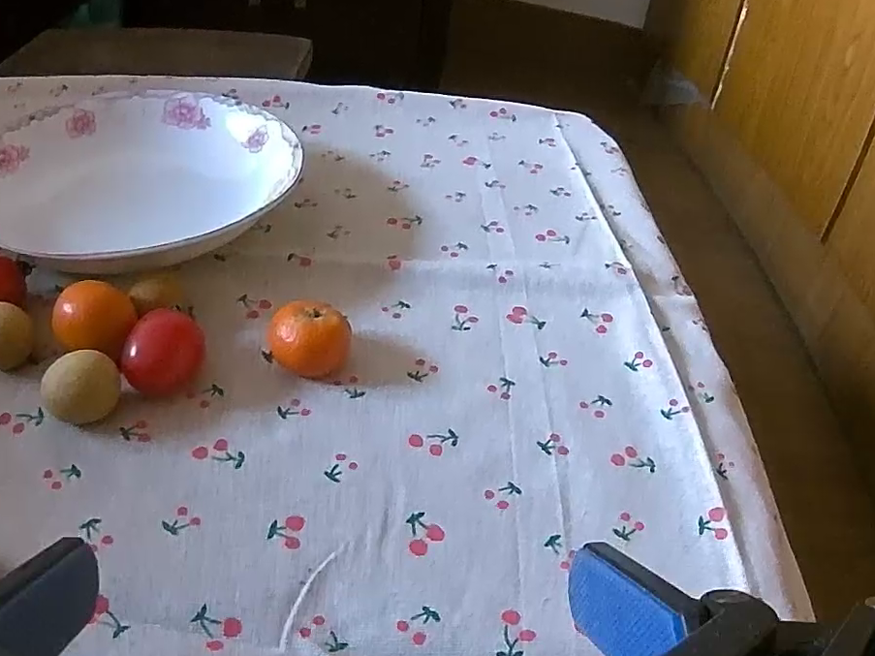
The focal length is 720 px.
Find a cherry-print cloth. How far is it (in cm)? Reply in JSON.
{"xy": [339, 561], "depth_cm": 23.3}
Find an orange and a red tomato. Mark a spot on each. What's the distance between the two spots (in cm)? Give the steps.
Orange: at (307, 333), depth ≈ 28.1 cm
Red tomato: at (162, 356), depth ≈ 26.8 cm
Difference in the image plane ≈ 5.5 cm
Depth difference = 28.1 − 26.8 = 1.3 cm
Straight-line distance = √(difference in the image plane² + depth difference²) = √(5.5² + 1.3²) = 5.7 cm
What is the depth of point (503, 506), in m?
0.253
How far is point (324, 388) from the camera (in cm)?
29.0
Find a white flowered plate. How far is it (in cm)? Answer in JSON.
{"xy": [113, 180], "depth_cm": 38.6}
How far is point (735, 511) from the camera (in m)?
0.251
